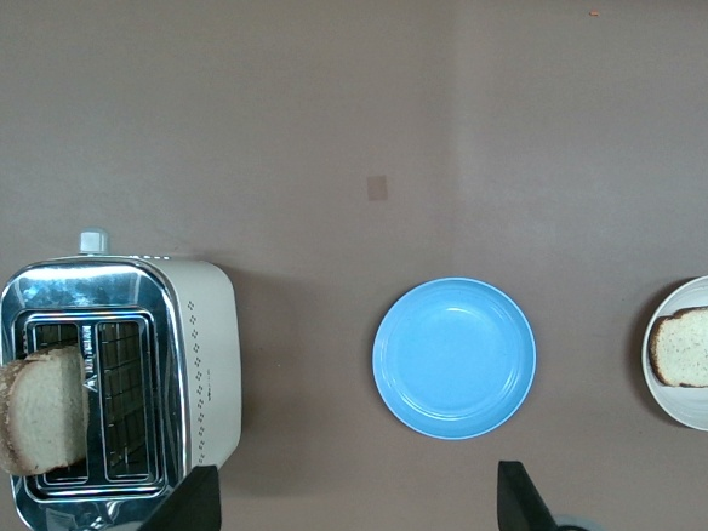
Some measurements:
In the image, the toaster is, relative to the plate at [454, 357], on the left.
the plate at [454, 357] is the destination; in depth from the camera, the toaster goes farther
